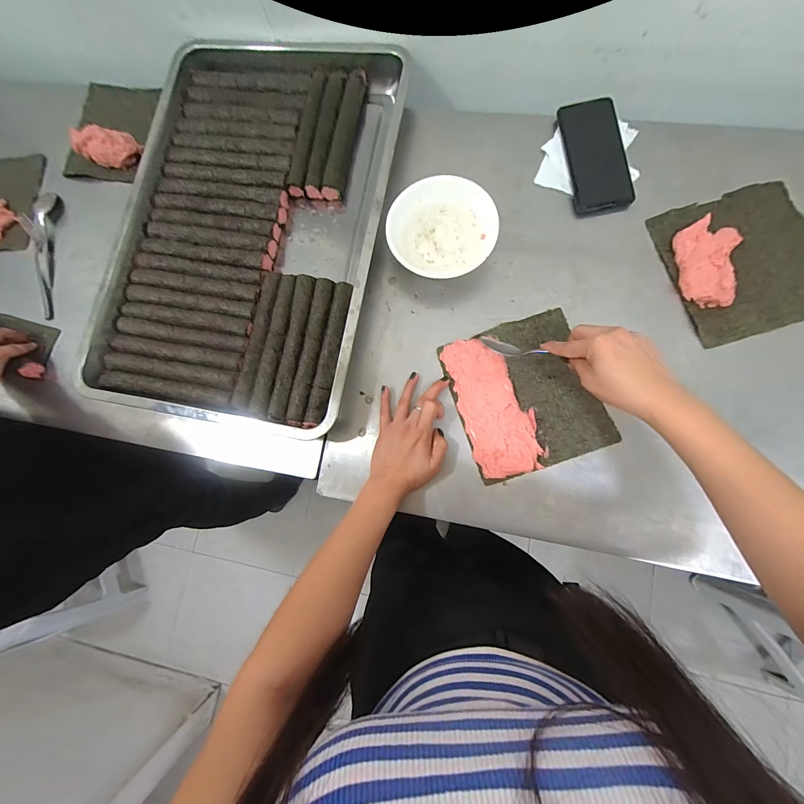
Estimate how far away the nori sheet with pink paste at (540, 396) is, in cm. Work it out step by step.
Edge pixels: (503, 323), (553, 465)
Physical span ≈ 19.8 cm
Span in pixels = √((553 − 503)² + (465 − 323)²) = 151 px
Focal length ≈ 340 px
Distance = focal length × physical span / span in pixels = 340 × 19.8 / 151 = 44.6 cm
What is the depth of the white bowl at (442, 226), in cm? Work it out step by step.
Edge pixels: (385, 226), (499, 226)
Physical span ≈ 16.0 cm
Span in pixels = 499 − 385 = 114 px
Distance = focal length × physical span / span in pixels = 340 × 16.0 / 114 = 47.7 cm
